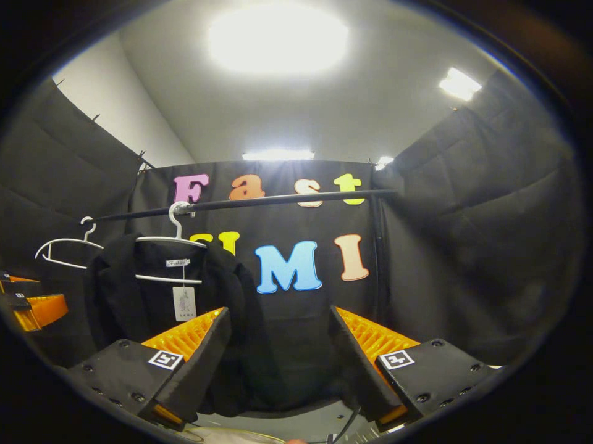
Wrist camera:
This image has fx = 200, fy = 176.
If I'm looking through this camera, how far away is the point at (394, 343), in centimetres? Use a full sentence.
The estimated depth of the point at (394, 343) from the camera is 8.2 centimetres.
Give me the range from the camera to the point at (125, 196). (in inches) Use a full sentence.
Along the camera's viewing axis, the point at (125, 196) is 41.4 inches out.
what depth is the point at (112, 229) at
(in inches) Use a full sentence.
The distance between the lens and the point at (112, 229) is 35.8 inches.
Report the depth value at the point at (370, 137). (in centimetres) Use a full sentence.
Looking through the camera, the point at (370, 137) is about 274.9 centimetres away.
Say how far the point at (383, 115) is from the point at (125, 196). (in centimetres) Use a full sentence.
Between the point at (383, 115) and the point at (125, 196), the distance is 320.8 centimetres.
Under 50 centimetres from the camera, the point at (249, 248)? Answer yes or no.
no
